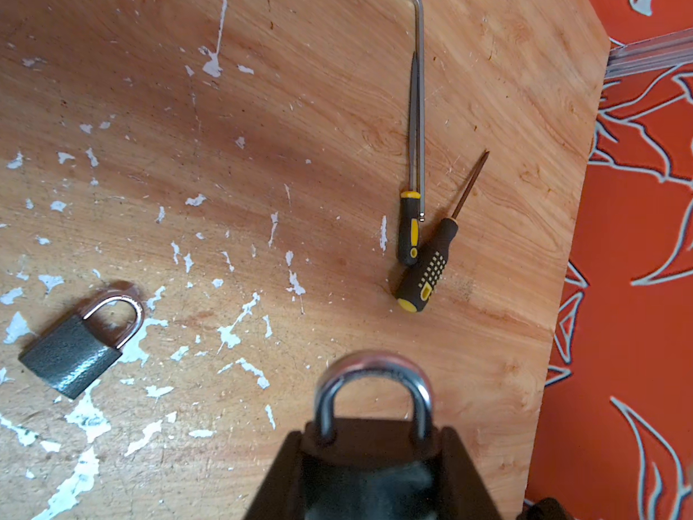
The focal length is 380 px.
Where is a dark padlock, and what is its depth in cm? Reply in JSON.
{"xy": [68, 357], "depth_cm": 18.6}
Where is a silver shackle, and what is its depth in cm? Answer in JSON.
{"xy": [409, 371], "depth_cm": 8.4}
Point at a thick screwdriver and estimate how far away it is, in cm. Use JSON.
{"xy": [416, 286], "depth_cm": 32.5}
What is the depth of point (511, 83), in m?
0.44
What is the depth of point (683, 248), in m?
0.54
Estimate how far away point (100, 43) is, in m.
0.20
